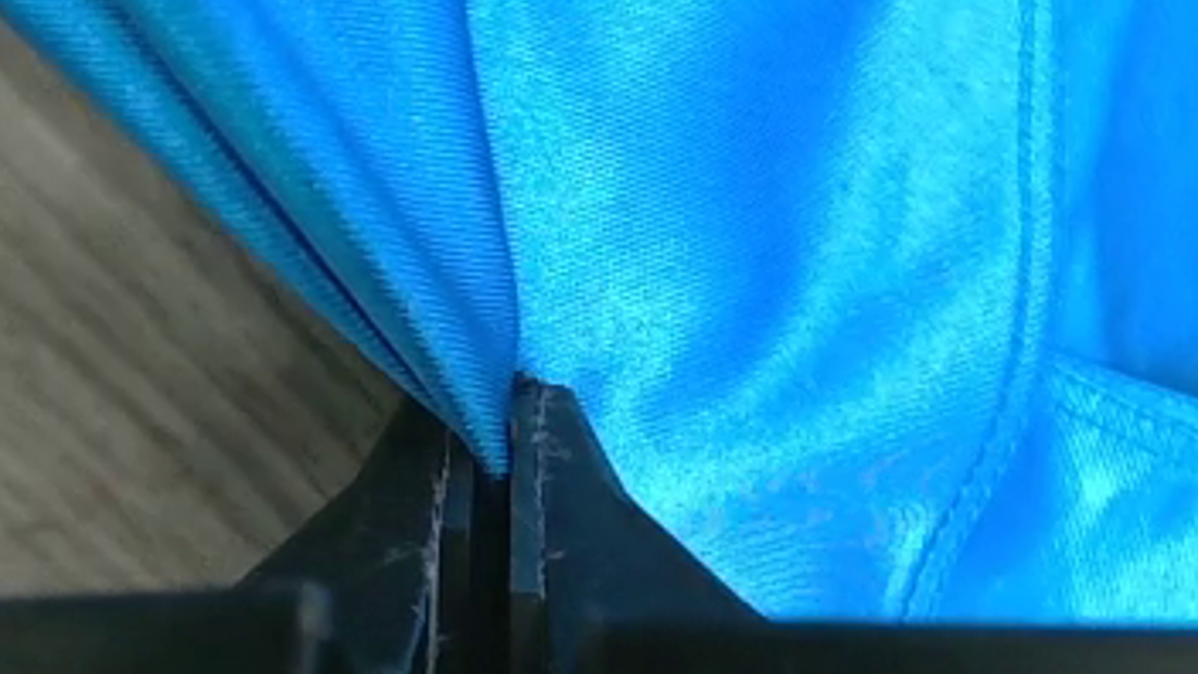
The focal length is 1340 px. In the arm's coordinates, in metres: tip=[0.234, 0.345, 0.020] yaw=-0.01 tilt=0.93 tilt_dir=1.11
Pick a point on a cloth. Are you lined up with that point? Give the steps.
Cloth: at (941, 56)
Spot straight below the gripper: (472, 411)
Error right in the picture ≈ 0.073 m
Error up in the picture ≈ 0.044 m
Picture right, in the arm's axes = (cos(yaw), sin(yaw)) = (cos(-0.01), sin(-0.01)) = (1.000, -0.010)
Picture up, in the arm's axes = (-sin(yaw), cos(yaw)) = (0.010, 1.000)
Move = error right * picture right + error up * picture up = 0.073 * (1.000, -0.010) + 0.044 * (0.010, 1.000) = (0.073, 0.043) m
New position = tip + move = (0.234, 0.345) + (0.073, 0.043) = (0.307, 0.388) m
Distance to move = sqrt(0.073^2 + 0.043^2) = 0.085 m
Lined up (within 0.02 m)? 0.085 >= 0.02, so no
